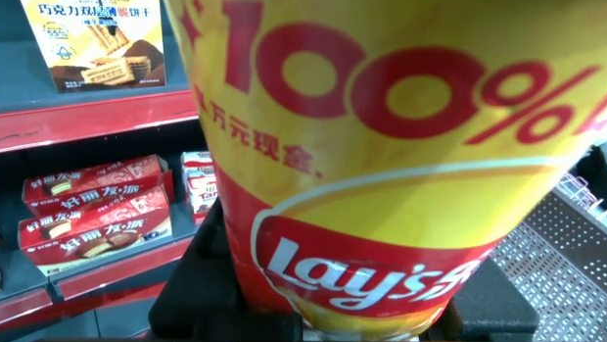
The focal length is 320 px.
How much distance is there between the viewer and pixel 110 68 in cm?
37.5

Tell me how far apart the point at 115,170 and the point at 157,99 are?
360mm

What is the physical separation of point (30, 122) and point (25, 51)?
11.7 cm

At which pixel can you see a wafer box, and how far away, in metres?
(93, 39), 0.345 metres

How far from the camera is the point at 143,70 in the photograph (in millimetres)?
397

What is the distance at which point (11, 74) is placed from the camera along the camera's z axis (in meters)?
0.365

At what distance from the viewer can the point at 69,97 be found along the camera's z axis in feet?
1.202

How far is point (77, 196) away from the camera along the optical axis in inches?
24.84

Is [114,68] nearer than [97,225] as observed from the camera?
Yes

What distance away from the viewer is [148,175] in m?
0.699

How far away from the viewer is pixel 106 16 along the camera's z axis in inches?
13.08

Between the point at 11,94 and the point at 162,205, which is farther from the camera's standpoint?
the point at 162,205

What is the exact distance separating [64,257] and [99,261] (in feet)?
0.271

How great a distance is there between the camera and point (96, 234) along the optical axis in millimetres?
642

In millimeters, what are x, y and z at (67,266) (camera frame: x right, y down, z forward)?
(-499, 200, 666)

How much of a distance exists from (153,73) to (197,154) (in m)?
0.381

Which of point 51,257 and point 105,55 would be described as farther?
point 51,257

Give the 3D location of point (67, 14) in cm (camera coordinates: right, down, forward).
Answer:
(-23.6, -15.7, 31.6)
